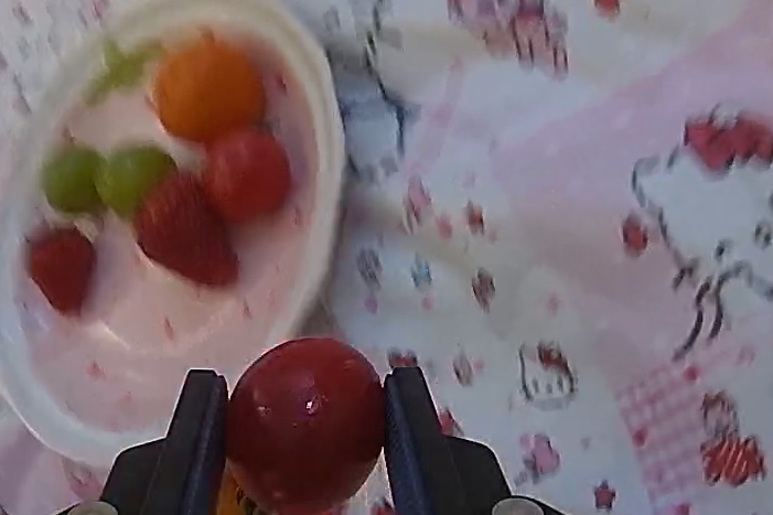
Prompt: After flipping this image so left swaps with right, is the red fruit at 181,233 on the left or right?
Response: right

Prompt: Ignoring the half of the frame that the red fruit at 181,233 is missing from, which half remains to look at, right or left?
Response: left

